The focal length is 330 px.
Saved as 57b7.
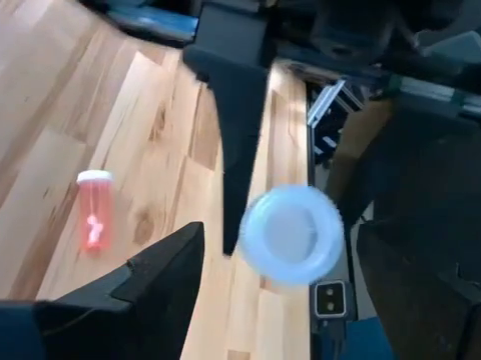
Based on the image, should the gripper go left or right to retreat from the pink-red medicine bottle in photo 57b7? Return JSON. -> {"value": "right"}
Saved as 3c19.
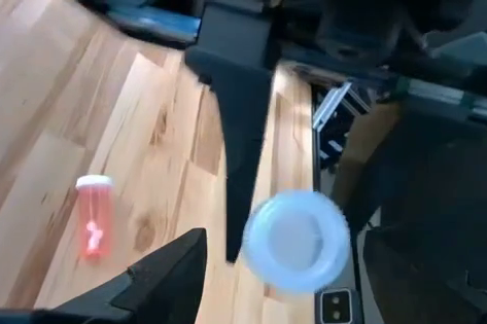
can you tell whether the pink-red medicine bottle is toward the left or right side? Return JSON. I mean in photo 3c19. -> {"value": "left"}
